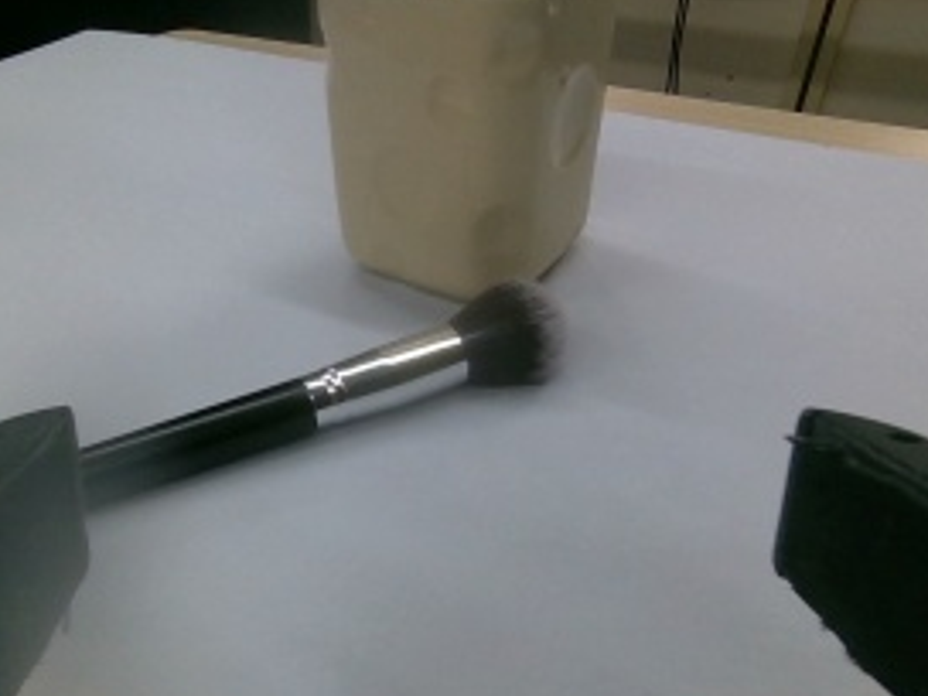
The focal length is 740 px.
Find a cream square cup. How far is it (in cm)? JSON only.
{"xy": [469, 63], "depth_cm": 21.7}
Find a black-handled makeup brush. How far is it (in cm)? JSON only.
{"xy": [499, 336], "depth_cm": 22.9}
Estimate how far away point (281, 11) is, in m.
1.34
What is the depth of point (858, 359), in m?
0.24
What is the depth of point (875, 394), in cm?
22.3
